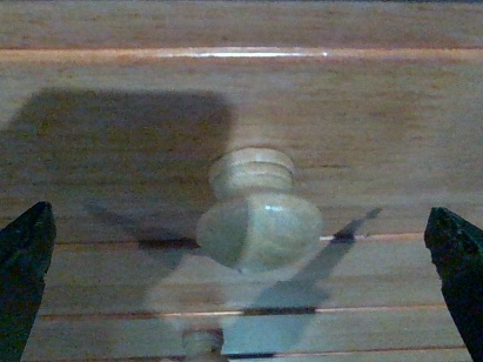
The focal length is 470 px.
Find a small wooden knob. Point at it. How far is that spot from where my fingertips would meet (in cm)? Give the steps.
Where the fingertips would meet: at (238, 224), depth ~ 10.2 cm
Small wooden knob: at (261, 227), depth ~ 8.5 cm
Forward = object depth - fingertip depth = 8.5 - 10.2 = -1.7 cm
Right of the fingertips ~ 0.3 cm
Down from the fingertips ~ -0.3 cm
Total distance = sqrt(forward**2 + right**2 + down**2) = sqrt((-1.7)**2 + 0.3**2 + (-0.3)**2) = 1.8 cm
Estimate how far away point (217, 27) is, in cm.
7.2
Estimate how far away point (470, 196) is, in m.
0.116
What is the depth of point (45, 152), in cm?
9.3
